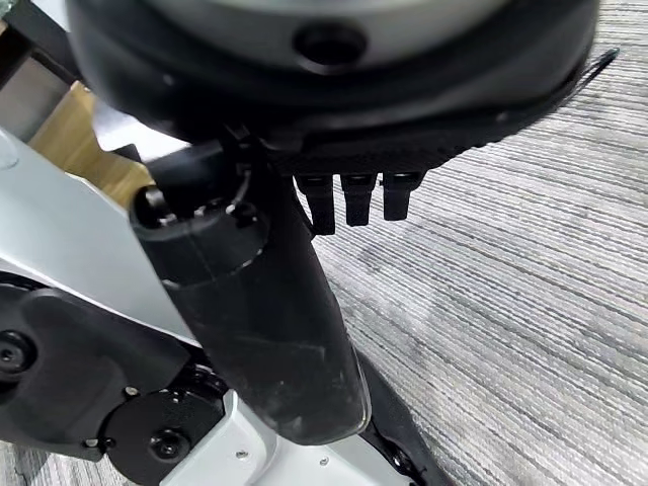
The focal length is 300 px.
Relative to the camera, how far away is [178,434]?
10.8 cm

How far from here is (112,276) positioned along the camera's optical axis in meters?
0.106

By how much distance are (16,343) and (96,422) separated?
35 mm

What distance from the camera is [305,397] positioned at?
0.287ft

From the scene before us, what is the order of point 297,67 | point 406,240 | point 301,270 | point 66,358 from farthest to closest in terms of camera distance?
1. point 406,240
2. point 66,358
3. point 301,270
4. point 297,67

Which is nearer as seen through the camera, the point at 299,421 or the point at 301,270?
the point at 301,270

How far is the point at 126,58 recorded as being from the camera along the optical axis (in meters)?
0.044

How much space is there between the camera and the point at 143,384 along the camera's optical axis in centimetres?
10.0

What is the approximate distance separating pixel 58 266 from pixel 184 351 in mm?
47

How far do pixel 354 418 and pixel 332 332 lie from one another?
3.9 cm

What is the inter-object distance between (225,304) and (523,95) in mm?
66

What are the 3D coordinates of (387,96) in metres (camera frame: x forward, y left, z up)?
(0.048, -0.010, 0.025)

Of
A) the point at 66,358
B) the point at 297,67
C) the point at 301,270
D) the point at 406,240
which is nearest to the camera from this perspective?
the point at 297,67

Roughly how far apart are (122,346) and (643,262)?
0.311 m

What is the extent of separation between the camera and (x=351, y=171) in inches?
2.75

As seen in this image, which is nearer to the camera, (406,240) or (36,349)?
(36,349)

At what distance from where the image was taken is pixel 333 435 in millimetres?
103

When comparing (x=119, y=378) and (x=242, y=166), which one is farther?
(x=119, y=378)

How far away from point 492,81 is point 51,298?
4.63 inches

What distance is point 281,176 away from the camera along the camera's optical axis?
66mm

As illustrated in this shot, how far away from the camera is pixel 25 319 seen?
88 mm

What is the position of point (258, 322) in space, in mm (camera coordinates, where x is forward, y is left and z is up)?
(68, 14, -16)

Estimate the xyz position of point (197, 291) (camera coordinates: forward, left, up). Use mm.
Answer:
(61, 25, -8)
